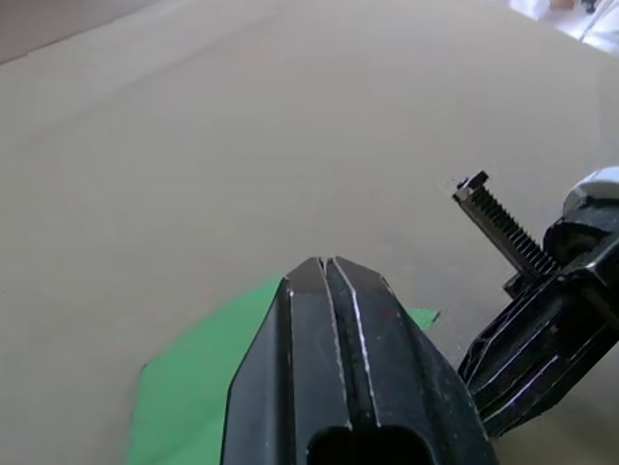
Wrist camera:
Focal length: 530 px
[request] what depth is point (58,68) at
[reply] about 0.29 m
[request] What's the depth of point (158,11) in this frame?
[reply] about 0.37 m
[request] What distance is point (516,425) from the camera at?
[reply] about 0.19 m
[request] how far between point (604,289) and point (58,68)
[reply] about 0.28 m
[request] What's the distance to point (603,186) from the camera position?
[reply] about 0.21 m
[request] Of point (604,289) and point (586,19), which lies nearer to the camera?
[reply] point (604,289)
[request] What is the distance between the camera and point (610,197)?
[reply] about 0.21 m
